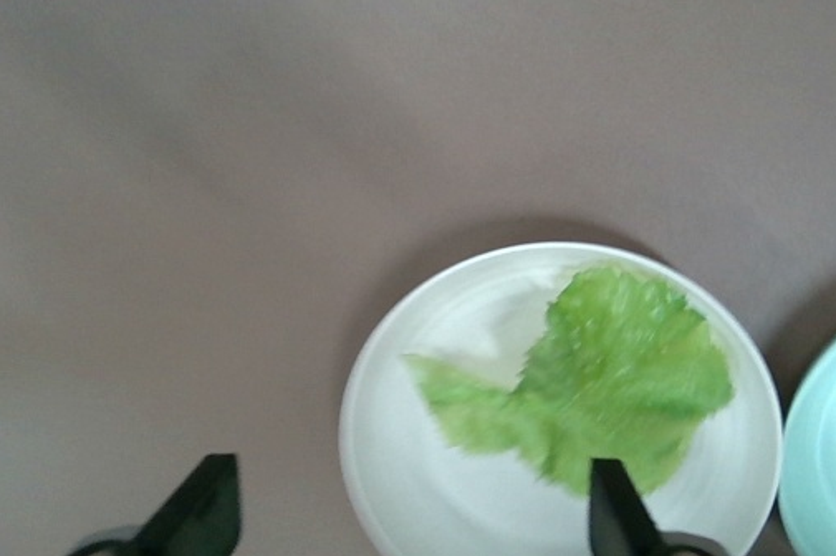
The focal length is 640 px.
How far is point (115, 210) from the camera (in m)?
0.36
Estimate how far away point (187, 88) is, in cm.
34.4
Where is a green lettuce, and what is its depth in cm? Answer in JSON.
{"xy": [623, 376], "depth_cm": 32.2}
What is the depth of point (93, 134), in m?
0.36
